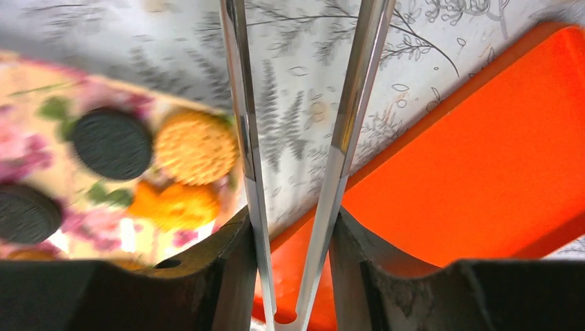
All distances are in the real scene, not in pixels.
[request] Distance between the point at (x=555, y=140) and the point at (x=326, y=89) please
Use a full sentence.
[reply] Measured in 3D, the distance from the point at (x=555, y=140) to the point at (x=326, y=89) is 18.3cm.
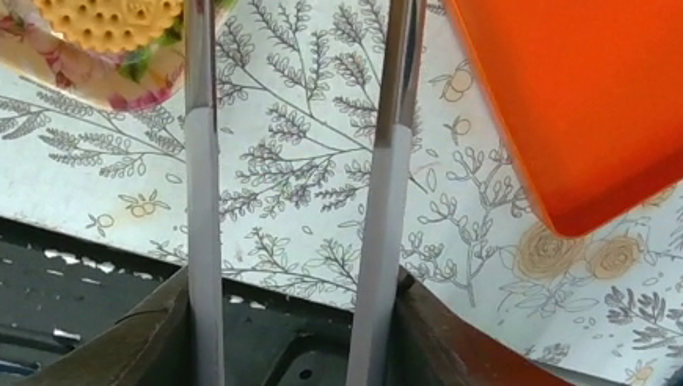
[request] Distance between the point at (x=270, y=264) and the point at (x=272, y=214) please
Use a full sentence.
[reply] Measured in 3D, the distance from the point at (x=270, y=264) to the point at (x=272, y=214) is 2.5cm.
